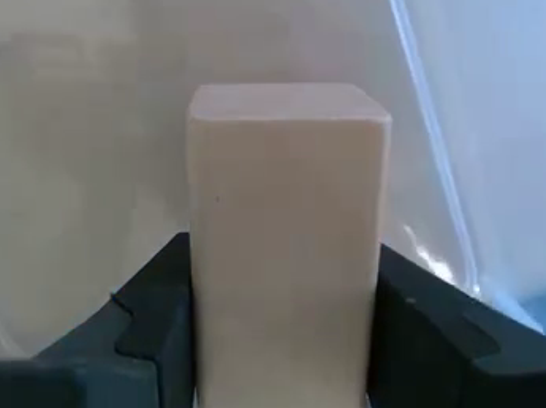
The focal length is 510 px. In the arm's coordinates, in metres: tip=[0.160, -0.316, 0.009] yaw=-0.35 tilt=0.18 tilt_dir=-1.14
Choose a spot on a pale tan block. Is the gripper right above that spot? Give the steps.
Pale tan block: at (285, 244)
Spot straight below the gripper: (265, 259)
Gap right in the picture ≈ -0.003 m
Gap up in the picture ≈ 0.023 m
Picture right, in the arm's axes = (cos(yaw), sin(yaw)) = (cos(-0.35), sin(-0.35)) = (0.939, -0.343)
Picture up, in the arm's axes = (-sin(yaw), cos(yaw)) = (0.343, 0.939)
Move = gap right × picture right + gap up × picture up = -0.003 × (0.939, -0.343) + 0.023 × (0.343, 0.939) = (0.005, 0.023) m
Goal = tip + move = (0.160, -0.316) + (0.005, 0.023) = (0.165, -0.293) m
Length of the move = √(0.005² + 0.023²) = 0.024 m
Lined up (within 0.02 m)? 0.024 ≥ 0.02, so no
